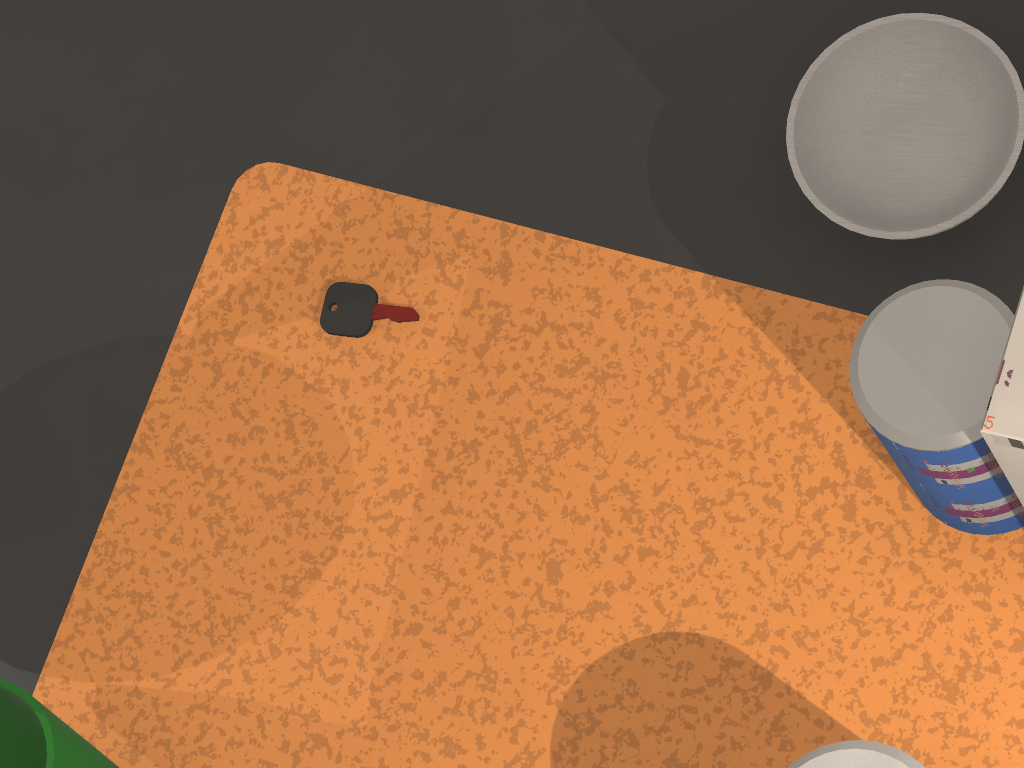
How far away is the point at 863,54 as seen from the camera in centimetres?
142.2

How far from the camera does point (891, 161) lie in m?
1.42

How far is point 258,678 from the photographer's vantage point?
1437 mm

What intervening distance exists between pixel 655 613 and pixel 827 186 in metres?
0.19

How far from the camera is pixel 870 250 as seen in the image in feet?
4.64

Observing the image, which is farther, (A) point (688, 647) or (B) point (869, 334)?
(A) point (688, 647)

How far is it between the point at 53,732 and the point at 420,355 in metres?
0.24

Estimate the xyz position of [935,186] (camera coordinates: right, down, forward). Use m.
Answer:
(0.173, -0.080, 1.412)

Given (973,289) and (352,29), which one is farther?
(352,29)

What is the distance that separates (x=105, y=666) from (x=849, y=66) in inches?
15.73

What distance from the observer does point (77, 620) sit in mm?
1470

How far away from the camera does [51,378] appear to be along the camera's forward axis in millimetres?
1510

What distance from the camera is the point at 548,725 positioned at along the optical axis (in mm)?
1393

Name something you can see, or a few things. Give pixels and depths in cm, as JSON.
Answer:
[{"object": "key", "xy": [358, 310], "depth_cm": 147.3}, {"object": "can", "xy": [938, 398], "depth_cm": 125.8}]

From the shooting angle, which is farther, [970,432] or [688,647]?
[688,647]

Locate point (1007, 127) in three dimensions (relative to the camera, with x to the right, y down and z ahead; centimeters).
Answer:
(20.0, -10.4, 139.8)

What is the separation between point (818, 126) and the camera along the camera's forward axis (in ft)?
4.67

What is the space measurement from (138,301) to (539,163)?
187 mm
